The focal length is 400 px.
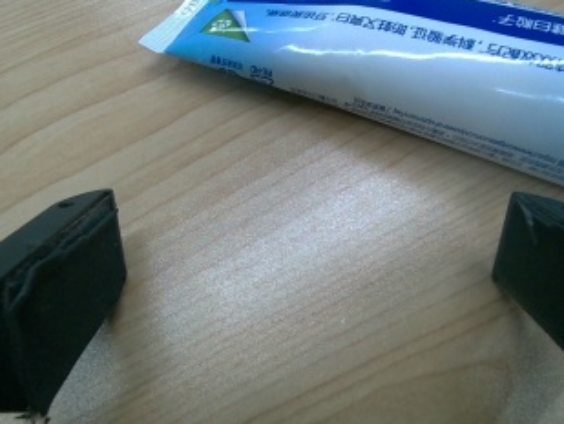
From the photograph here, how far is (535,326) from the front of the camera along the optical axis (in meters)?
0.095

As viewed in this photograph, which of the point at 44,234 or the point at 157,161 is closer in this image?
the point at 44,234

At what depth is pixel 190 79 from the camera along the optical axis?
0.123 m

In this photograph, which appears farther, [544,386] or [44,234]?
[544,386]

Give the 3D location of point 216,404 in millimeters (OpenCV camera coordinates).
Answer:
(-15, 43, 87)

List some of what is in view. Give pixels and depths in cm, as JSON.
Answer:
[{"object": "toothpaste tube", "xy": [446, 68], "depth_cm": 9.2}]

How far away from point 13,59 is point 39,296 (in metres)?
0.101

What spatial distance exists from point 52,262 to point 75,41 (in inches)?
3.79

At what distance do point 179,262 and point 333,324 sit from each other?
0.041 meters

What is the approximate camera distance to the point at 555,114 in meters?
0.087

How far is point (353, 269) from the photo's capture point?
0.100 m

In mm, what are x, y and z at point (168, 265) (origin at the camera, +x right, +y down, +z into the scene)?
(-29, 14, 100)

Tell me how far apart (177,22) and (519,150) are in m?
0.100

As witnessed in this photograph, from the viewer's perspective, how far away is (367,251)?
102mm

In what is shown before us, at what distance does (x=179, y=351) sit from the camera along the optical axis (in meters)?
0.092

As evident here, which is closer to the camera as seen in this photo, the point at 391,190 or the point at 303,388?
the point at 303,388

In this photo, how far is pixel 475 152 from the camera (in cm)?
10.4

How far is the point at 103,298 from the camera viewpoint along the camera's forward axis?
3.12 inches
